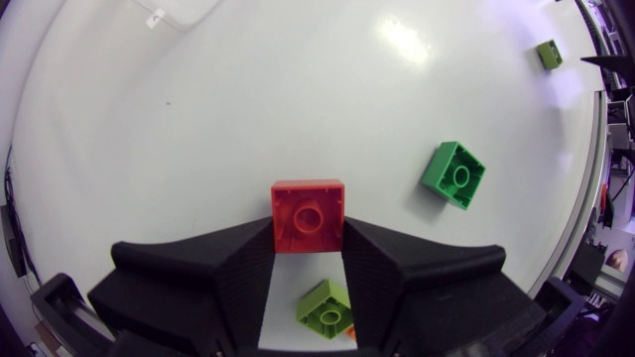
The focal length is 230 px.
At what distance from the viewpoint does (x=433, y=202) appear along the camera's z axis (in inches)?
5.34

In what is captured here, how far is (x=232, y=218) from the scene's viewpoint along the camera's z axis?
13.8 centimetres

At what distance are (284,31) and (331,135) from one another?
7.8 centimetres

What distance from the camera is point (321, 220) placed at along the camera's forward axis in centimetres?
9.3

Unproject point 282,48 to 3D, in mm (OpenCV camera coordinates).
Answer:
(-17, -75, 134)

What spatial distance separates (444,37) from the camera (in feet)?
0.430

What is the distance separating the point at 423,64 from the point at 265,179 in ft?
0.437

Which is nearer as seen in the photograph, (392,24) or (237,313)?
(237,313)

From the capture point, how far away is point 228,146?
13.6cm

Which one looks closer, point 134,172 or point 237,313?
point 237,313

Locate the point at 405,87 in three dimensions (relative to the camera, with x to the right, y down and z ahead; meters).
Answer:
(0.064, -0.049, 0.133)

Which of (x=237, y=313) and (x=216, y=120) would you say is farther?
(x=216, y=120)

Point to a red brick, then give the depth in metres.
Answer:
(309, 215), 0.100 metres

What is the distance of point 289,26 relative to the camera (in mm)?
133

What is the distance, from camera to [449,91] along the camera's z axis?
0.436 ft

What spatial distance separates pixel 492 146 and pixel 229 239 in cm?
18.7

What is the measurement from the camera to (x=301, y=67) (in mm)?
134

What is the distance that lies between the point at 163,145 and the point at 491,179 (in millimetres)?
251
